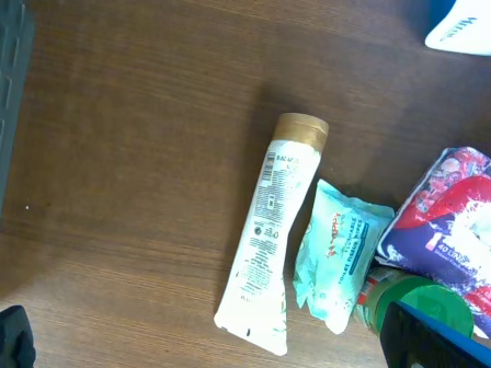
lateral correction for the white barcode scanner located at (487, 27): right: 25cm
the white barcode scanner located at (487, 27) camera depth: 32cm
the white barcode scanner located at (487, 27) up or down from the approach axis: up
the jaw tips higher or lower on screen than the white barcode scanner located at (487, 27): lower
